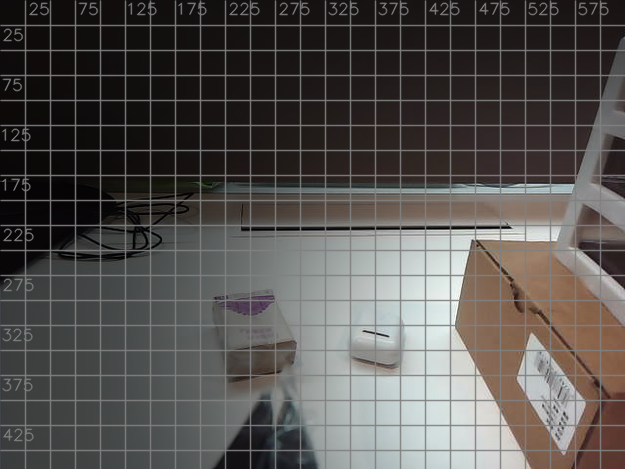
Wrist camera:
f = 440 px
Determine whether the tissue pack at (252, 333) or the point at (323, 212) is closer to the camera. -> tissue pack at (252, 333)
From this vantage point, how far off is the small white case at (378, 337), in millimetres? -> 344
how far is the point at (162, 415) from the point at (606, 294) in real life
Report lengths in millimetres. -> 299
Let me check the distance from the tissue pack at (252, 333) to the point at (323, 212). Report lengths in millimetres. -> 313
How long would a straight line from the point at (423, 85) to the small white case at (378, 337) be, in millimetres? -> 401
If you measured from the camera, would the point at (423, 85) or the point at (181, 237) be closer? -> point at (181, 237)
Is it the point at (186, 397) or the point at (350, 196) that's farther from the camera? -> point at (350, 196)
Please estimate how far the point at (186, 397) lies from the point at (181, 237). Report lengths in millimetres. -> 252
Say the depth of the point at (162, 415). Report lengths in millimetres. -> 295
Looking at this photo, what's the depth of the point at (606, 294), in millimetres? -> 284
